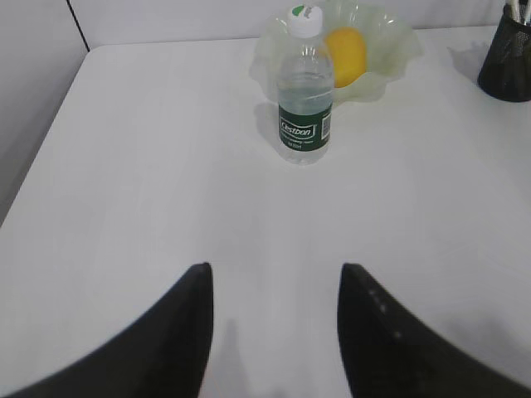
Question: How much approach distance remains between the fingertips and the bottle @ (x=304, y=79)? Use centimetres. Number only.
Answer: 30.6

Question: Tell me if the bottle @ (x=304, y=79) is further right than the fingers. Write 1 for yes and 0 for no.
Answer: 1

